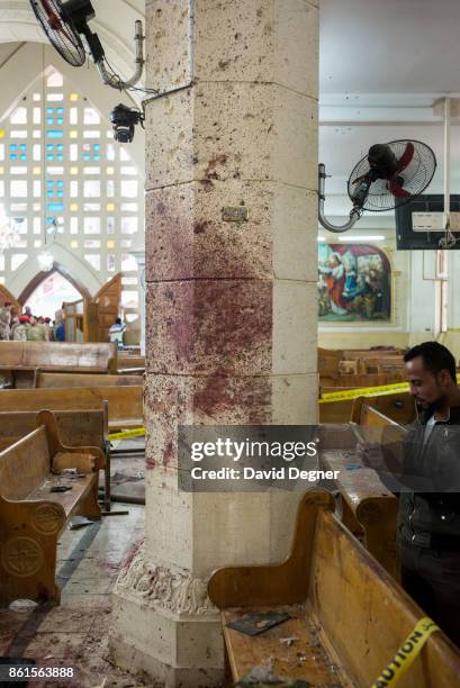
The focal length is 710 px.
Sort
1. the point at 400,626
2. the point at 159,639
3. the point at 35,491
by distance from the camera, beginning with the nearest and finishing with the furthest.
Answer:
the point at 400,626 → the point at 159,639 → the point at 35,491

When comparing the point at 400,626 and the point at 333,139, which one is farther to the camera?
the point at 333,139

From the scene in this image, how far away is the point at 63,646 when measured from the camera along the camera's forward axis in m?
3.88

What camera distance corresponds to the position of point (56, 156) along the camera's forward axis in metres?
24.3

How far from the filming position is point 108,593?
472cm

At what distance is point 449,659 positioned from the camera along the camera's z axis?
177 centimetres

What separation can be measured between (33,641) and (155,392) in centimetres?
159

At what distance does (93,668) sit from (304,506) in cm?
147

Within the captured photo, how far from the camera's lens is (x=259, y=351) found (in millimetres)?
3512

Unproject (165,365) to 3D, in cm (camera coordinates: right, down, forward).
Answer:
(-33, 11, 361)

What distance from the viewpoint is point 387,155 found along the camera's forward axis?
633cm

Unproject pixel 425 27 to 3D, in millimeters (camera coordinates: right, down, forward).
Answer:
(1989, -3218, 7215)

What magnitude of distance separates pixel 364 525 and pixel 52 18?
3453 millimetres

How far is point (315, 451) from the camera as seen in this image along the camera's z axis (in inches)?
145

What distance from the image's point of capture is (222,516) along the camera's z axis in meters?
3.52

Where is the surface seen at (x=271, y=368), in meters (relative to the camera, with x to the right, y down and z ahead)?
(0.21, 0.12, 3.53)

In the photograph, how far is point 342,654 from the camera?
2.61 metres

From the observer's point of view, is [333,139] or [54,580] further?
[333,139]

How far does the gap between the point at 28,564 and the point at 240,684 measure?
95.4 inches

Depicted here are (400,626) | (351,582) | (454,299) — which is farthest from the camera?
(454,299)

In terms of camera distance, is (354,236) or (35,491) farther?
(354,236)

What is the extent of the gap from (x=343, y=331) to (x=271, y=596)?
679 inches

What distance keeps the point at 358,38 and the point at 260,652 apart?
6646mm
